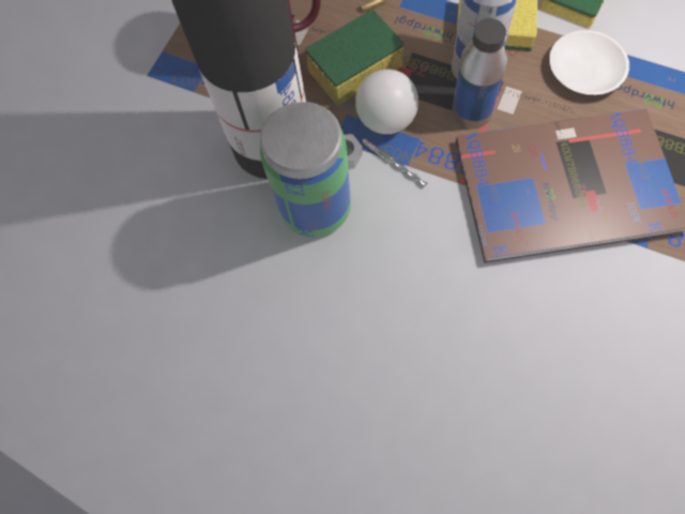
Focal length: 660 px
- Distance, the book at pixel column 568, row 185 to the jar at pixel column 306, row 167?
[a] 475 millimetres
[b] 1276 millimetres
[c] 290 millimetres
[d] 779 millimetres
- [c] 290 millimetres
- Distance, the spot at column 580, row 119 to the sponge at pixel column 353, row 55?
[a] 549 millimetres
[b] 55 millimetres
[c] 256 millimetres
[d] 119 millimetres
- [c] 256 millimetres
- Distance, the bowl at pixel column 589, row 62 to the spot at column 34, row 470?
[a] 1403 millimetres
[b] 1969 millimetres
[c] 999 millimetres
[d] 711 millimetres
- [d] 711 millimetres
- Distance, the spot at column 663, row 224 to the spot at column 74, row 336?
[a] 400 millimetres
[b] 598 millimetres
- [b] 598 millimetres
- Distance, the spot at column 597, row 127 to the spot at column 323, row 170?
[a] 325 millimetres
[b] 490 millimetres
- [a] 325 millimetres
- depth of the bowl at pixel column 589, row 62
[a] 743 millimetres
[b] 1162 millimetres
[c] 475 millimetres
- [a] 743 millimetres
